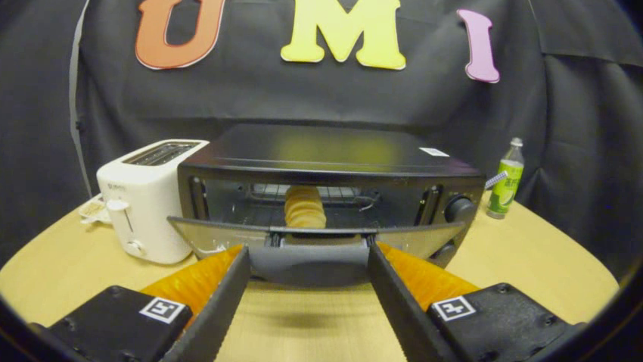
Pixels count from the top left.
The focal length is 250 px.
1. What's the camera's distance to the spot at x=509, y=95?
64.6 centimetres
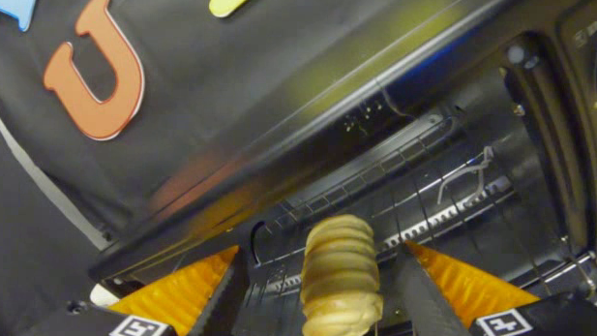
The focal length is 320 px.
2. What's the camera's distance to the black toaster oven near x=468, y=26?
5.1 centimetres
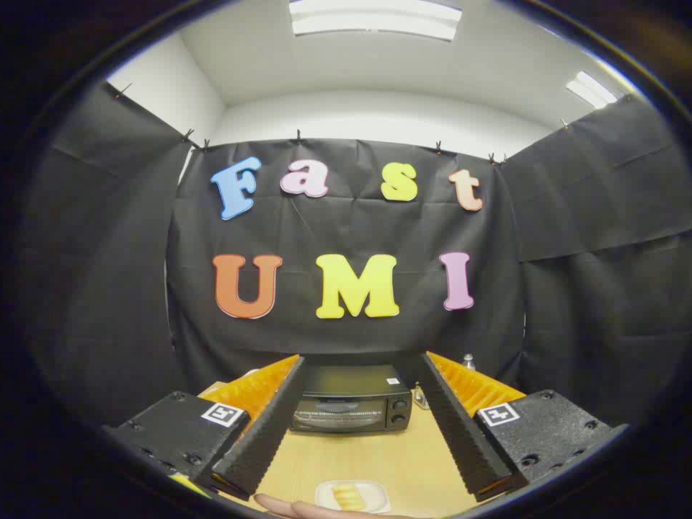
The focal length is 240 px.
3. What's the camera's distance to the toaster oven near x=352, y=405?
47.5 centimetres
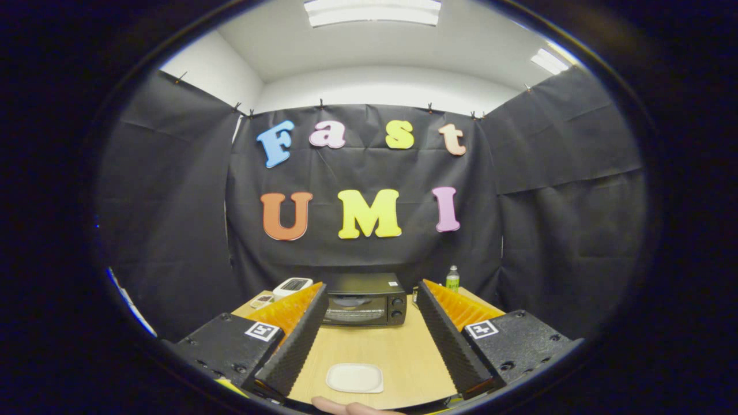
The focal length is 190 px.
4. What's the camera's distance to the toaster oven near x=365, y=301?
56.1 centimetres
